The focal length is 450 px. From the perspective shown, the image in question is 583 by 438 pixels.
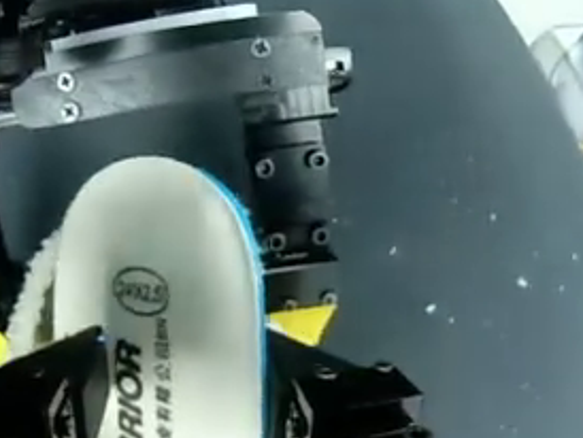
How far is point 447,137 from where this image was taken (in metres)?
0.184

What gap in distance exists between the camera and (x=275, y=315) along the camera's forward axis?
122 millimetres

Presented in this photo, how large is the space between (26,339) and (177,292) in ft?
0.163

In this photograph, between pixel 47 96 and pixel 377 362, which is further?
pixel 377 362

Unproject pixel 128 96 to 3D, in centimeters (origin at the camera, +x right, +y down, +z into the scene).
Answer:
(-3.5, -2.7, 9.2)

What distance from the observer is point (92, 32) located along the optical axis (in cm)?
8.7

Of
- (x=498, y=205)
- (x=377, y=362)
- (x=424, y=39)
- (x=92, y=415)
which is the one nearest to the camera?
(x=92, y=415)

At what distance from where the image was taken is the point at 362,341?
15.8 centimetres

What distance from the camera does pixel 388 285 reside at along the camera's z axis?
0.164 m

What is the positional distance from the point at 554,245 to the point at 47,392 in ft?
0.633

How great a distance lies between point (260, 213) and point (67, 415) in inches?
2.69

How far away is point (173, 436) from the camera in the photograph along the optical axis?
9.4cm

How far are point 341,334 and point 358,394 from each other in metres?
0.073

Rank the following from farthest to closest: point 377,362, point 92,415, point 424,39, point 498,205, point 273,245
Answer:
point 424,39
point 498,205
point 377,362
point 273,245
point 92,415

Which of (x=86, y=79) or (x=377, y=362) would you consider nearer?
(x=86, y=79)

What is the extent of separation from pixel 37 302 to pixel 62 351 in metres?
0.030

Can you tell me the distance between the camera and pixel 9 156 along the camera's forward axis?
0.541 ft

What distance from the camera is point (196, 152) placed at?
0.172 m

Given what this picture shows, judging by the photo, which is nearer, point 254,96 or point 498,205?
point 254,96

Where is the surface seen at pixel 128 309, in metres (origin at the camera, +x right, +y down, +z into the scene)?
(-0.038, 0.022, 0.102)

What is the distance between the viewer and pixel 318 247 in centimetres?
12.3

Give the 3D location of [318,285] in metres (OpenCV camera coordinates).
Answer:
(0.008, 0.018, 0.122)

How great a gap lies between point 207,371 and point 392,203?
0.338 feet
